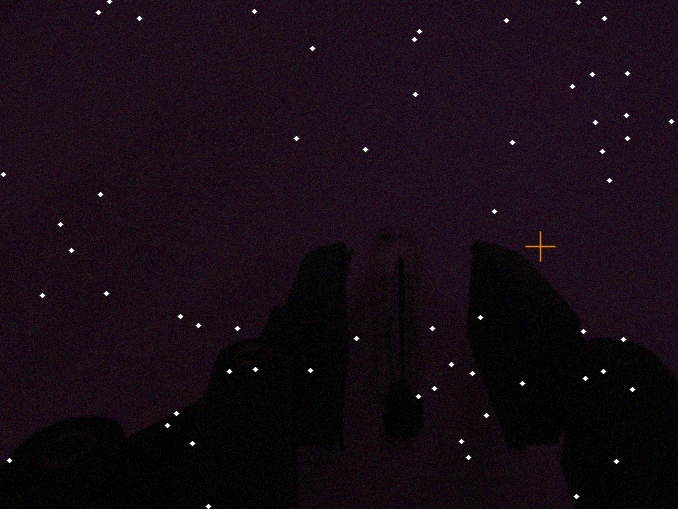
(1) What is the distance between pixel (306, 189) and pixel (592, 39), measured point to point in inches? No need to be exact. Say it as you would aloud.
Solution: four inches
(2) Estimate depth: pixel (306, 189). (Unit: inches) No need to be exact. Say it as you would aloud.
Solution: five inches
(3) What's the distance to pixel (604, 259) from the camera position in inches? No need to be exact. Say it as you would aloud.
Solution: five inches
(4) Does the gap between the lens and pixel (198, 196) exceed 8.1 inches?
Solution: no
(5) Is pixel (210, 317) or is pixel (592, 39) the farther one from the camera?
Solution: pixel (592, 39)
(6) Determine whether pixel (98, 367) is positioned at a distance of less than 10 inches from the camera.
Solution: yes
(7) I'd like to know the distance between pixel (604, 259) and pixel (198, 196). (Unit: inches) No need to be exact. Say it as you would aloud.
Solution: five inches
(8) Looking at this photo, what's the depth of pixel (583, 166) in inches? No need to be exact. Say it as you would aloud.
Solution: five inches
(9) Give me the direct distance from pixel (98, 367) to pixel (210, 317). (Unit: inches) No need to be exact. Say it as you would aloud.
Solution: one inch
